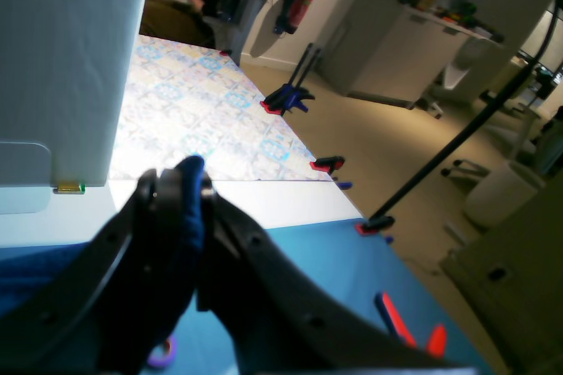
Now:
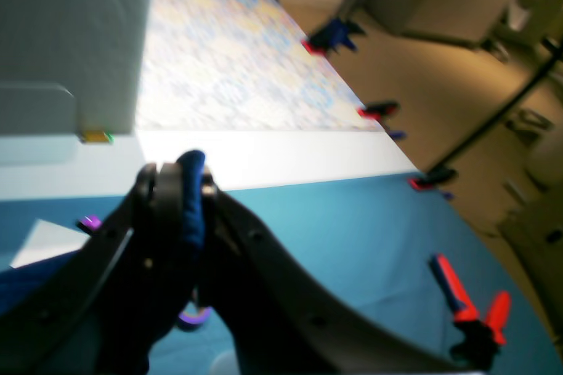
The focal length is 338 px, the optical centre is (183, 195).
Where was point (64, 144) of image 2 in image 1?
[38, 194]
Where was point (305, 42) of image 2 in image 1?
[263, 103]
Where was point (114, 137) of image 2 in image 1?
[86, 187]
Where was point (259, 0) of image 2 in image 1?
[222, 66]
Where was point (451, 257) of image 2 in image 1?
[393, 294]
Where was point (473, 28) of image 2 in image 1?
[410, 90]
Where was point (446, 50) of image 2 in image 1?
[387, 107]
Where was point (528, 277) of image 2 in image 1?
[475, 314]
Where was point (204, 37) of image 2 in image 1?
[171, 96]
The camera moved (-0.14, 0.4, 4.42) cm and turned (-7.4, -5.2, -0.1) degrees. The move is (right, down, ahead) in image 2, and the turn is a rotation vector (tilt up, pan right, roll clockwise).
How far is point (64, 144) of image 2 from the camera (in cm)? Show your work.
Same point in image 1: (38, 194)
Lens distortion: small
Without the rotation = (38, 194) rotated by (7.4, 5.2, 0.1) degrees = (72, 151)
Parallax in x = 72 - 64 = 8 px, too small to triangulate
Depth ≈ 54.5 cm
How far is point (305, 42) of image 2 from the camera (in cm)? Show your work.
Same point in image 1: (263, 103)
Lens distortion: small
Without the rotation = (263, 103) rotated by (7.4, 5.2, 0.1) degrees = (301, 51)
Parallax in y = 51 - 42 = 9 px, too small to triangulate
Depth ≈ 98.3 cm
